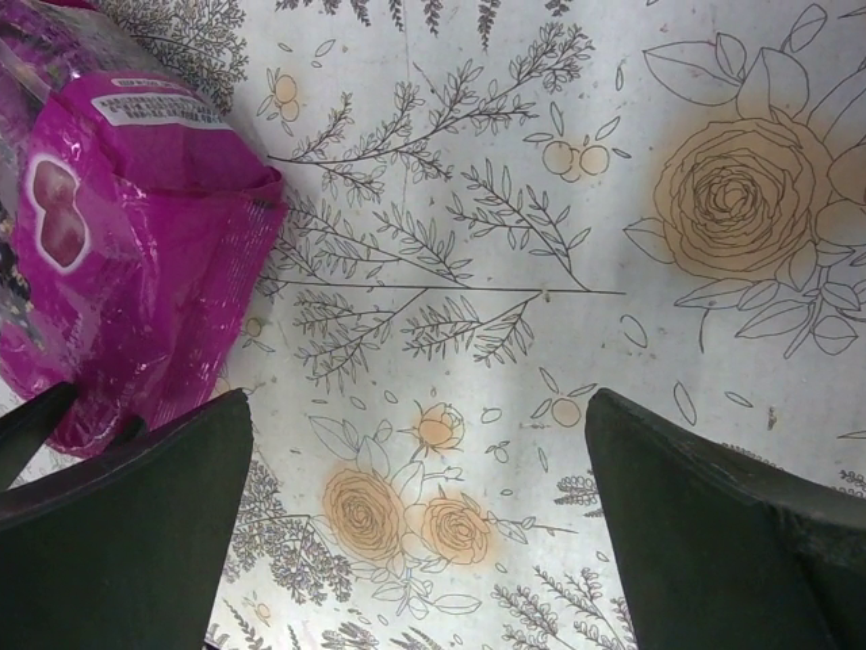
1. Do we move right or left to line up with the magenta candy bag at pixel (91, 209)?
Left
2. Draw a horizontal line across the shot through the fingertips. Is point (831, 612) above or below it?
Below
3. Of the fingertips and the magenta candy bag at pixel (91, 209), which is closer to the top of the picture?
The magenta candy bag at pixel (91, 209)
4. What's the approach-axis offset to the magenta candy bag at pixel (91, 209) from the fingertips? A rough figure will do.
6 centimeters
